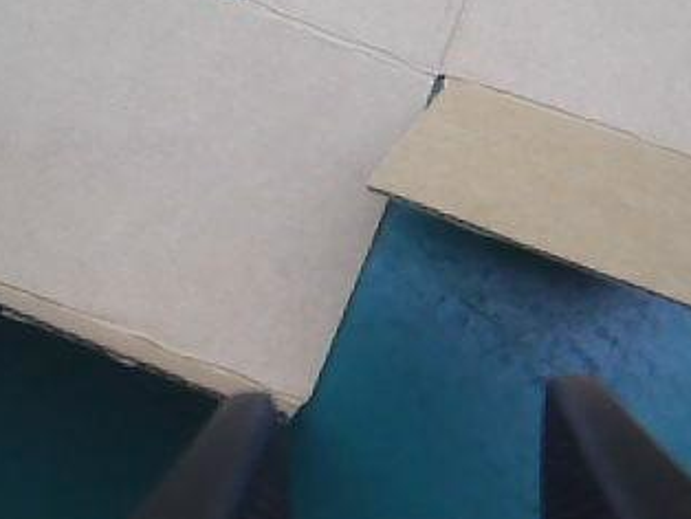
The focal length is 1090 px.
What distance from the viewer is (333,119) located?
31.4 centimetres

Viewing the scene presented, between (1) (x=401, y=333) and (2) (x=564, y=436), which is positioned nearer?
(2) (x=564, y=436)

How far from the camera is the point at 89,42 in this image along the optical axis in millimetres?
317

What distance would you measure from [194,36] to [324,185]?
5.8 cm

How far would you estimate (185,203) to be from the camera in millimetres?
316

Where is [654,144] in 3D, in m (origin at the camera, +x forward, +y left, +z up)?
(0.307, -0.089, 0.033)

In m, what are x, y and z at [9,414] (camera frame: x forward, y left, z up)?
(0.313, 0.093, -0.043)

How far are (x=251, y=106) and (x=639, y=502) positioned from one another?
241mm

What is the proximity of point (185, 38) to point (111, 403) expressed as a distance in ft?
0.349

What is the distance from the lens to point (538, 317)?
310 millimetres

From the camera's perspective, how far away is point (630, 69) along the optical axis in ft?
1.015

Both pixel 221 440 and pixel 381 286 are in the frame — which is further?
pixel 381 286

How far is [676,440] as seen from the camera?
0.307 metres

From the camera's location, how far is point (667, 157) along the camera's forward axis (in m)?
0.297

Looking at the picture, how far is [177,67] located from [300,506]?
0.130 metres

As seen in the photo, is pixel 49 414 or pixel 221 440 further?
pixel 49 414

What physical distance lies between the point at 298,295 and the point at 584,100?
0.100 m

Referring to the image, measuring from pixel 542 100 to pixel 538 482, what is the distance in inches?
4.29

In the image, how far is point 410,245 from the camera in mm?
311

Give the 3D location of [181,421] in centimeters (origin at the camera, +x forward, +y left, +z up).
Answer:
(31.3, 4.6, -4.5)

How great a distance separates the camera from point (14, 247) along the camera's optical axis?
318 millimetres
